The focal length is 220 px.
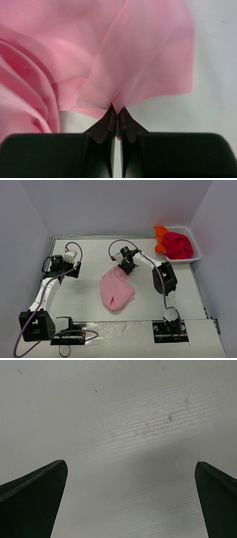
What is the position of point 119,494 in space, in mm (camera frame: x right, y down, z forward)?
(2, 59, 295)

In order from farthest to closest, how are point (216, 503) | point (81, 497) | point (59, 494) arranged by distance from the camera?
point (81, 497), point (59, 494), point (216, 503)

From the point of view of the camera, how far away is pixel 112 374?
0.29 meters

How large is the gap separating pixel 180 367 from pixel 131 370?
6.1 cm

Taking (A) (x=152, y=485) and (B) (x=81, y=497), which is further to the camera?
(B) (x=81, y=497)

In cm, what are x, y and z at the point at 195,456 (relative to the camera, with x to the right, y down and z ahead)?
(9.6, 0.9, 27.0)

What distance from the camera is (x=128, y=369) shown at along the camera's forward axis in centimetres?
28.4

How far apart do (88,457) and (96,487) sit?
0.04m

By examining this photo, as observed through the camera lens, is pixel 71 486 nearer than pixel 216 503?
No

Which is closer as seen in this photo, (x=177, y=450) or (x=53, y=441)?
(x=177, y=450)

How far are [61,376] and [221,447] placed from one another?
0.748 ft

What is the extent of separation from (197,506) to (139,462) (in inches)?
3.57

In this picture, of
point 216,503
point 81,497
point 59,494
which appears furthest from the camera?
point 81,497

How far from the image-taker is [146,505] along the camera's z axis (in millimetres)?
287

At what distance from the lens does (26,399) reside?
1.044 ft

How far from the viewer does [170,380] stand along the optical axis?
27.2 centimetres

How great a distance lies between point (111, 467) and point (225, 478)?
7.86 inches

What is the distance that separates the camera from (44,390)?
1.023 feet

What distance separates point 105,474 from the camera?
0.976 feet

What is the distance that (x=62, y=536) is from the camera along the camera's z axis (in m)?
0.32

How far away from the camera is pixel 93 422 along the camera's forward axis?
0.30 meters

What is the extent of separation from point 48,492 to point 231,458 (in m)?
0.22

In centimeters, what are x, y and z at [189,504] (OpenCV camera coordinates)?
(8.9, 6.9, 27.5)
